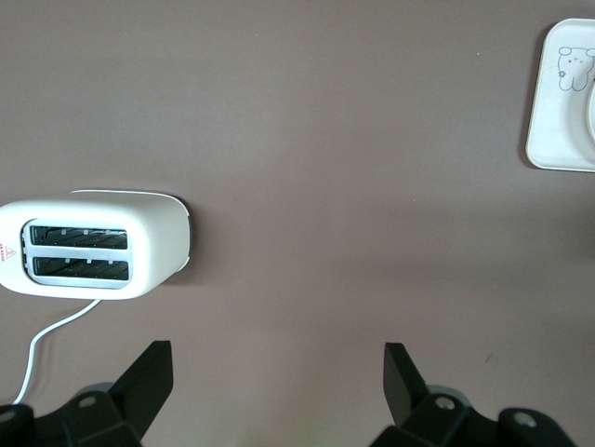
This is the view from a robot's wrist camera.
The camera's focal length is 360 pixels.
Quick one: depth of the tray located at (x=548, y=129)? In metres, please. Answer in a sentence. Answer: The tray located at (x=548, y=129) is at a depth of 0.565 meters.
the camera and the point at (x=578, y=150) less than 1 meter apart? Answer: Yes
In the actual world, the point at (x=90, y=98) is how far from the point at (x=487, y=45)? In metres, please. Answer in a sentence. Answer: The estimated distance from the point at (x=487, y=45) to the point at (x=90, y=98) is 0.634 meters.
